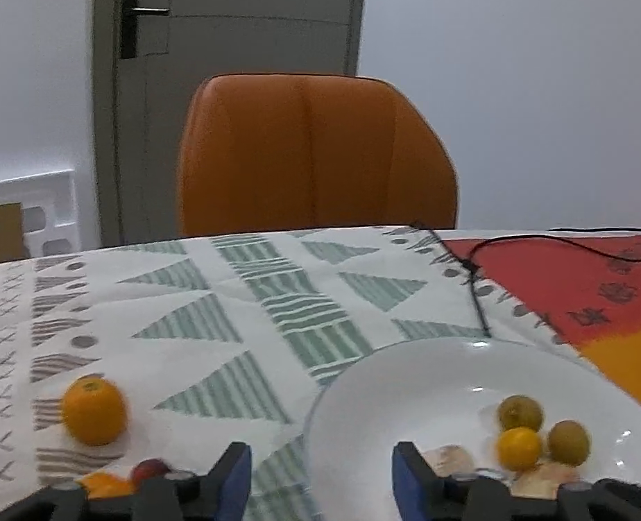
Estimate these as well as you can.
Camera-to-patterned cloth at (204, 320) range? Around 37.3 centimeters
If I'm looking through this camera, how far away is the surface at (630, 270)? Around 57.6 centimeters
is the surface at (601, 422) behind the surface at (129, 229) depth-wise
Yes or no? No
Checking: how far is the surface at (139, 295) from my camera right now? Around 39.8 centimeters
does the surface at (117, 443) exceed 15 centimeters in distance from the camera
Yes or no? Yes
